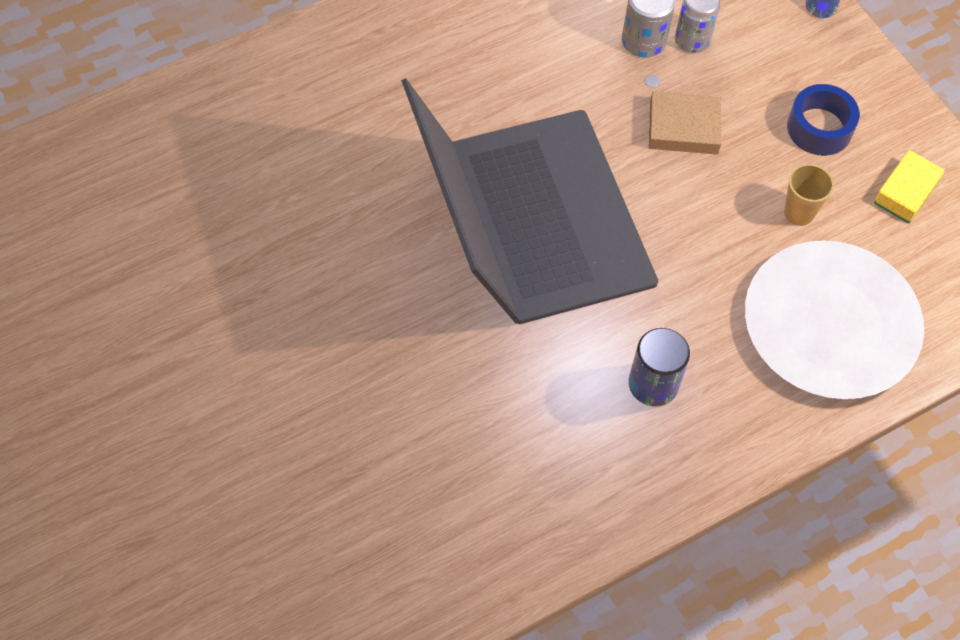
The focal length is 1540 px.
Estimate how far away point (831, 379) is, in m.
2.233
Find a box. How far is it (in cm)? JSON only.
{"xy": [685, 123], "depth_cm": 241.5}
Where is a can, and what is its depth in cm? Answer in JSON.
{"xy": [647, 26], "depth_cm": 243.4}
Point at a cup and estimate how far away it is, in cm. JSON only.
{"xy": [807, 193], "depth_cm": 236.7}
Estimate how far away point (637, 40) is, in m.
2.470
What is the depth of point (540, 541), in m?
2.112
